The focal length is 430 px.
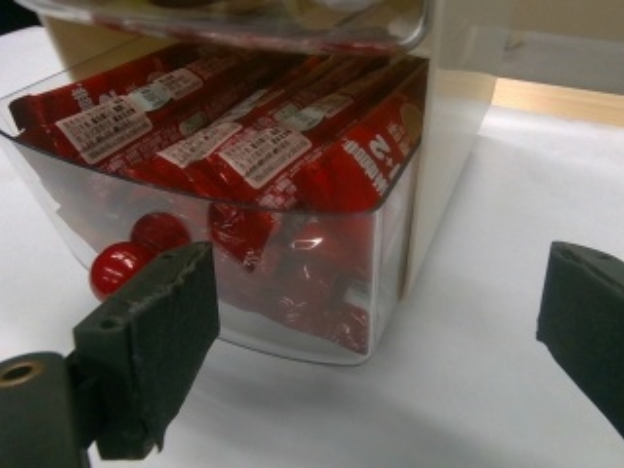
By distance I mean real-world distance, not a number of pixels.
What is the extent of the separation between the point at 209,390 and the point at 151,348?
88mm

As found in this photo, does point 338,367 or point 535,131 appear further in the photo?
point 535,131

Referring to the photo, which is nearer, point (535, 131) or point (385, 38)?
point (385, 38)

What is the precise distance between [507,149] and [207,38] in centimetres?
19.4

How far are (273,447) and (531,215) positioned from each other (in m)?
0.153

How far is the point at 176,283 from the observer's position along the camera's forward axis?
76mm

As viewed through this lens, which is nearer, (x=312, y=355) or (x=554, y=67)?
(x=312, y=355)

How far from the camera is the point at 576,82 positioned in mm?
1651

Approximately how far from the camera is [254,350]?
157mm

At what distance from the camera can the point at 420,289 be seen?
0.560ft

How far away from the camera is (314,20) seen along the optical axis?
0.311 feet

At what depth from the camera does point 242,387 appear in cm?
14.8

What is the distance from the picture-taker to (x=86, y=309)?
0.178 m

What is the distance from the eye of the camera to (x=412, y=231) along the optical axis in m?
0.122

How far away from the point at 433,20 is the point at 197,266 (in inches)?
2.58

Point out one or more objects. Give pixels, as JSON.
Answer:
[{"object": "red ball knob", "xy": [121, 268]}]

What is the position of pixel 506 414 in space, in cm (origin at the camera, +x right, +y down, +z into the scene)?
(6.3, 5.8, 13.2)

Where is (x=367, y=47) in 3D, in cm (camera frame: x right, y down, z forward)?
(1.1, -3.8, 8.6)
